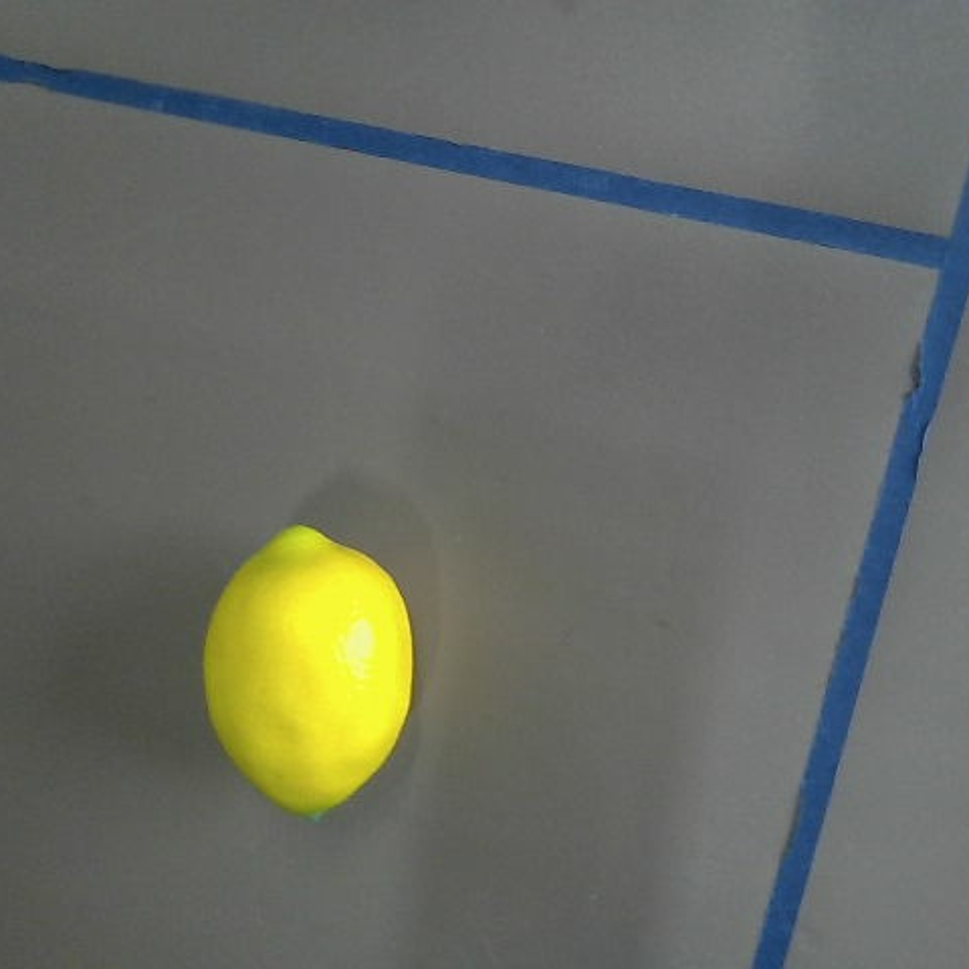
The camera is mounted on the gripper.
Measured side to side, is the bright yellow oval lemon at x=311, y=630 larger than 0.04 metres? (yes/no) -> Yes
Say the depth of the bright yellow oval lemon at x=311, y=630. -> The depth is 282 millimetres.
